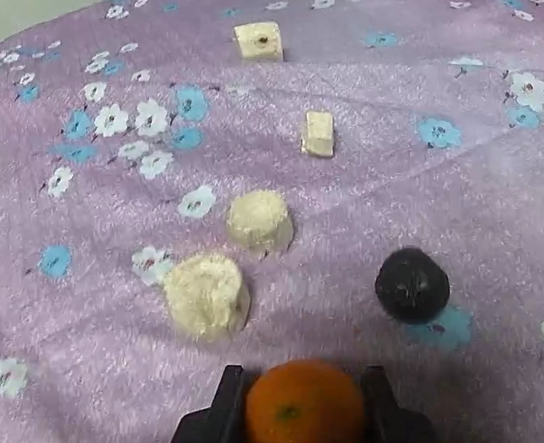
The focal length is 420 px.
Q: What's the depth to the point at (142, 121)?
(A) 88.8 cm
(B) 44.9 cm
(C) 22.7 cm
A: (C) 22.7 cm
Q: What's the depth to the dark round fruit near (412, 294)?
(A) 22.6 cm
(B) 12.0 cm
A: (B) 12.0 cm
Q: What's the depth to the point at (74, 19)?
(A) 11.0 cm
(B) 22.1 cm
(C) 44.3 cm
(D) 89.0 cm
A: (C) 44.3 cm
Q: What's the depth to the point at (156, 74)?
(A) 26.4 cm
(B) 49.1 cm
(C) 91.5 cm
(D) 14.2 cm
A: (A) 26.4 cm
